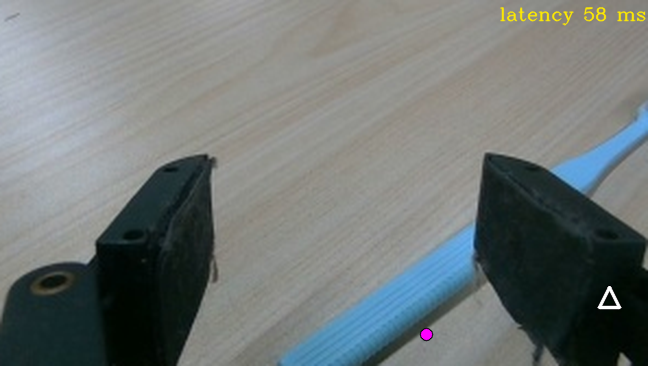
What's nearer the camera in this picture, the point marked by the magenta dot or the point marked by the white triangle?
Of the point marked by the magenta dot and the point marked by the white triangle, nearest the camera position is the point marked by the white triangle.

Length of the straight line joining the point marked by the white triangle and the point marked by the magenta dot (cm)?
In the real scene, the point marked by the white triangle and the point marked by the magenta dot are separated by 6.2 cm, point to point.

